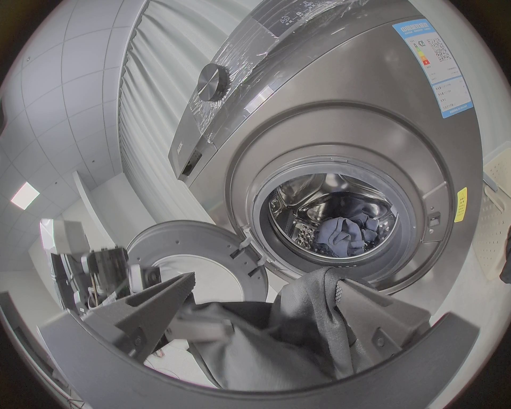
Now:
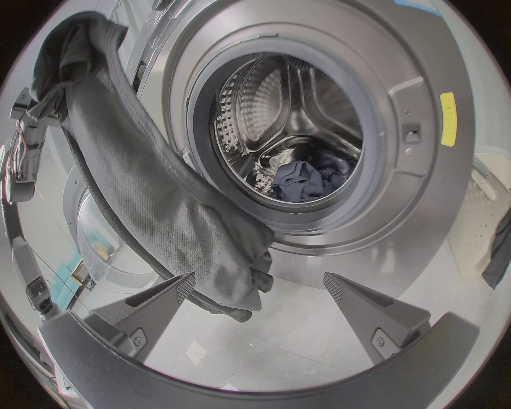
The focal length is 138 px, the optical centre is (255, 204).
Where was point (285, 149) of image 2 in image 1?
[321, 203]
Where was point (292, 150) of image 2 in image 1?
[327, 202]
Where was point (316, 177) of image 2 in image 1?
[355, 229]
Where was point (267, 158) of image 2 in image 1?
[305, 210]
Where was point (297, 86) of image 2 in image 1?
hidden
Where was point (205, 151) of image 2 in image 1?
[266, 228]
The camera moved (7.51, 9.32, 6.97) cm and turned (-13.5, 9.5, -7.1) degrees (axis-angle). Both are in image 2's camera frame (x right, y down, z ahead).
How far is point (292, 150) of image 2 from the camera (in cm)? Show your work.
Match in image 1: (327, 202)
Lens distortion: too large to triangulate
Estimated depth ~ 48.1 cm
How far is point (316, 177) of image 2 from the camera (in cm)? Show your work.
Match in image 1: (355, 229)
Lens distortion: too large to triangulate
Estimated depth ~ 36.9 cm
